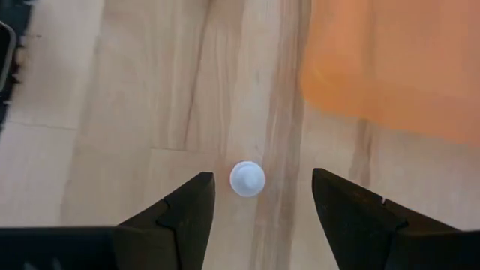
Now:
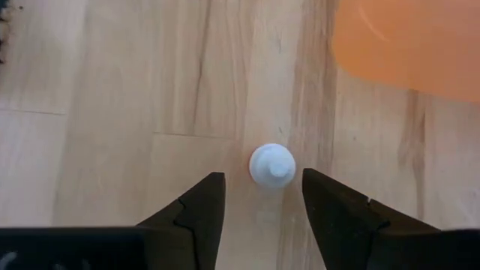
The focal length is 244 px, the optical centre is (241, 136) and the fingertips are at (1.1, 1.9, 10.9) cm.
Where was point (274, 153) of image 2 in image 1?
[249, 169]
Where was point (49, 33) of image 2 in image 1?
[63, 59]
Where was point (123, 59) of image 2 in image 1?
[127, 85]
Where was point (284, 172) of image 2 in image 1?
[257, 185]
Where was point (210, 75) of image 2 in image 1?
[200, 101]
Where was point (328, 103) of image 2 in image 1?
[296, 128]
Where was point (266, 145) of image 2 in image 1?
[244, 162]
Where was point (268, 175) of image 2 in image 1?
[244, 186]
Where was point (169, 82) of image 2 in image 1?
[166, 106]
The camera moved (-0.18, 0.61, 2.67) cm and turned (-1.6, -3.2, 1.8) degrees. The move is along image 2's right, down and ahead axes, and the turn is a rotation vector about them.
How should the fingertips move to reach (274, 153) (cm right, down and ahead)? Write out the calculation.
In image 1: (249, 169)
Lens distortion: small
With the camera's turn undone = (249, 169) rotated by (1.6, 3.2, -1.8) degrees = (264, 162)
Shift in x = 264 - 274 = -10 px
Pixels from centre = 264 - 241 = 23 px
Depth = (focal length * move right - pixels from centre * move ahead) / shift = (244 * (-0.18) - 23 * 2.67) / (-10) = (-43.92 - 61.41) / (-10) = -105.33 / (-10) = 10.5 cm
Right of the camera = (x - centre x) * depth / focal length = (274 - 241) * 10.5 / 244 = 1.4 cm
Down from the camera = (y - centre y) * depth / focal length = (153 - 136) * 10.5 / 244 = 0.7 cm
Offset = (right, down, depth) - fingertips = (1.4, 0.7, 10.5) - (1.1, 1.9, 10.9) = (0.3, -1.2, -0.4) cm
Would closing now pinch that exact spot? maybe
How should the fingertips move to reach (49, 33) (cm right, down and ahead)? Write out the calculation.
In image 1: (63, 59)
Lens distortion: small
With the camera's turn undone = (63, 59) rotated by (1.6, 3.2, -1.8) degrees = (79, 60)
Shift in x = 79 - 49 = 30 px
Pixels from centre = 79 - 241 = -162 px
Depth = (focal length * move right - pixels from centre * move ahead) / shift = (244 * (-0.18) - (-162) * 2.67) / 30 = (-43.92 - (-432.54)) / 30 = 388.62 / 30 = 13.0 cm
Right of the camera = (x - centre x) * depth / focal length = (49 - 241) * 13.0 / 244 = -10.2 cm
Down from the camera = (y - centre y) * depth / focal length = (33 - 136) * 13.0 / 244 = -5.5 cm
Offset = (right, down, depth) - fingertips = (-10.2, -5.5, 13.0) - (1.1, 1.9, 10.9) = (-11.3, -7.4, 2.1) cm
Would closing now pinch that exact spot? no
